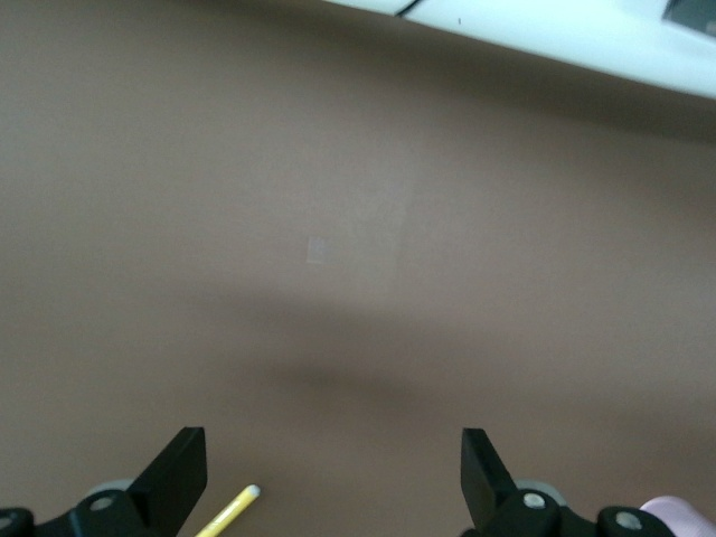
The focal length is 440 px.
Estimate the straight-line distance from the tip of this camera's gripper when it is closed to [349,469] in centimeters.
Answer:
39.9

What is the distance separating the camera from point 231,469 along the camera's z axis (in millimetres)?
522

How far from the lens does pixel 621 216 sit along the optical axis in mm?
507

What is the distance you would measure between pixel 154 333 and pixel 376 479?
318 mm

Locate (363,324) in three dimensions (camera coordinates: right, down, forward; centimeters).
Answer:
(0.2, 6.1, 51.3)

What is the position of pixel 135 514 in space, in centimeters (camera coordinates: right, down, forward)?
(-5.3, 5.6, 10.0)

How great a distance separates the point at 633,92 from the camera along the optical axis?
49.9 cm

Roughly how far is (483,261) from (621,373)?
0.22 m

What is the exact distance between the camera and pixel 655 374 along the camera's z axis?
518mm

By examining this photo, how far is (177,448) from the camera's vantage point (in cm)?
13.2

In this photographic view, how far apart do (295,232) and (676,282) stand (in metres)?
0.46

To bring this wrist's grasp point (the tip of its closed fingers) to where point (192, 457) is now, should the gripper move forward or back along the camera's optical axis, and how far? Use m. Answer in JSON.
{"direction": "back", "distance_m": 0.025}

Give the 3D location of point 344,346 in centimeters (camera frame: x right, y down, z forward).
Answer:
(-2.1, 8.6, 51.5)

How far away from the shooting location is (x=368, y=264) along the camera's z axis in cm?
51.0

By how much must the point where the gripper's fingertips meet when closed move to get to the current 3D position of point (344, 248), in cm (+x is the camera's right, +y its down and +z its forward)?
(-1.0, -9.1, 34.4)

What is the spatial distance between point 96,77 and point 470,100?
1.420 feet

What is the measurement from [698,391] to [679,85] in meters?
0.36

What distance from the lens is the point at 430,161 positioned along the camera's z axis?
0.50 meters

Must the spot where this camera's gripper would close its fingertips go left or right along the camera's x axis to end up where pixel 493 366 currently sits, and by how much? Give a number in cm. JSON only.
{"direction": "right", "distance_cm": 16.8}

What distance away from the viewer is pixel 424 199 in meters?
0.51

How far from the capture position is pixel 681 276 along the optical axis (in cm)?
51.1

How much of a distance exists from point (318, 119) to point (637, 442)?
544 millimetres
